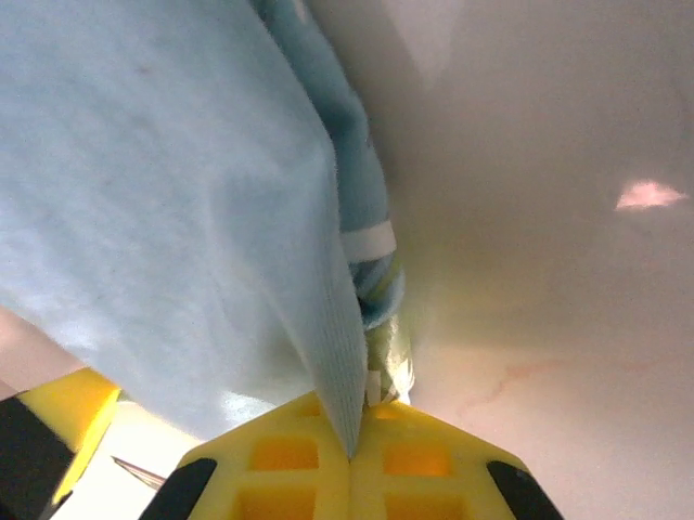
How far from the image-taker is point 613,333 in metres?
0.07

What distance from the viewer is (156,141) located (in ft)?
0.26

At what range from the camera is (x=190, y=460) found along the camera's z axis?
62 mm

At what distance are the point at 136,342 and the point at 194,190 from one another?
7.3 centimetres

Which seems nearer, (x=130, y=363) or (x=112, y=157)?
(x=112, y=157)

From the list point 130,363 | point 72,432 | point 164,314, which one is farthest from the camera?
point 72,432

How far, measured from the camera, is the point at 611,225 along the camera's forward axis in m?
0.06

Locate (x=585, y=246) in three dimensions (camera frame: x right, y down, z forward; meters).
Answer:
(0.034, -0.002, 0.060)

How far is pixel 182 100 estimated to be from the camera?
70 millimetres

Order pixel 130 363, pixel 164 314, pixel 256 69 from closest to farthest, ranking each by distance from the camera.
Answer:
pixel 256 69 < pixel 164 314 < pixel 130 363

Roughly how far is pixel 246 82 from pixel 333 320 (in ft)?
0.13

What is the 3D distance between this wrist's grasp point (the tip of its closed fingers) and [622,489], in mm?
68

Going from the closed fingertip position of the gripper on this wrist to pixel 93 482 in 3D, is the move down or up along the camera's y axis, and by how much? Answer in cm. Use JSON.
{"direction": "down", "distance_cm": 32.2}

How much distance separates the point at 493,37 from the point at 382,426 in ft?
0.20

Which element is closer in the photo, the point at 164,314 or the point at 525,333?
the point at 525,333

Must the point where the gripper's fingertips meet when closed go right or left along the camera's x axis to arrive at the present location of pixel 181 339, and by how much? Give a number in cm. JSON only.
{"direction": "left", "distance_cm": 4.8}

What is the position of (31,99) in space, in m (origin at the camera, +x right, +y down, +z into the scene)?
(-0.062, -0.032, 0.084)

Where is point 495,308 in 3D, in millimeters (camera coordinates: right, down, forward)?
(27, 9, 77)

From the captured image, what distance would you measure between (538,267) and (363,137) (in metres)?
0.03

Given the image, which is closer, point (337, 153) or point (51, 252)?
point (337, 153)

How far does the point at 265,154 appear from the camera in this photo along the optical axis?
0.07 metres

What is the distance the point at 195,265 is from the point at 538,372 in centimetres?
7.7

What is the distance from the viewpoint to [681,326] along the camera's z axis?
0.06m

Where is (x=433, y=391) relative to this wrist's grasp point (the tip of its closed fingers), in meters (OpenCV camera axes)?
(0.021, -0.001, 0.012)

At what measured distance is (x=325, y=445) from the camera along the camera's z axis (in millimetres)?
68

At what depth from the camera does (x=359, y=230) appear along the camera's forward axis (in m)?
0.07
